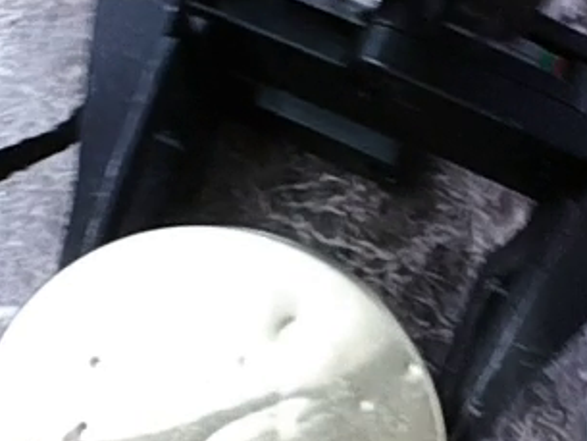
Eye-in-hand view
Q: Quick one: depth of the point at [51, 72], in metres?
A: 0.188 m.
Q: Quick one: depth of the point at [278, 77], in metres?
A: 0.158 m.
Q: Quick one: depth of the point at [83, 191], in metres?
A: 0.130 m.
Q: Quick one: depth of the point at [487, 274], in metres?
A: 0.163 m.
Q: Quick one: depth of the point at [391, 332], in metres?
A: 0.110 m.
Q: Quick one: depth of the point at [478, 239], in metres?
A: 0.192 m.
